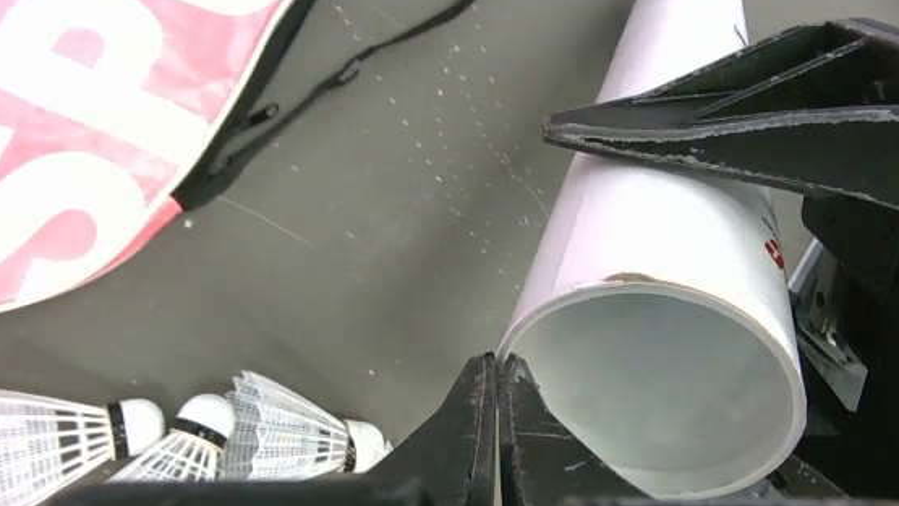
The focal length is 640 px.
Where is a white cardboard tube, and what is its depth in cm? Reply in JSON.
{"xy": [653, 333], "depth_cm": 16.0}
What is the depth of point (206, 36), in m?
0.33
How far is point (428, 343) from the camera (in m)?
0.37
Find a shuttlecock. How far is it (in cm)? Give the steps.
Position in the image: (289, 438)
Opposite edges: (237, 425), (373, 425)
Size in the image = 373 - 237 = 136 px
Actual size ≈ 6.7 cm
Distance = focal length * actual size / size in the image = 640 * 6.7 / 136 = 31.5 cm
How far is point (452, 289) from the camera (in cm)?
37.6
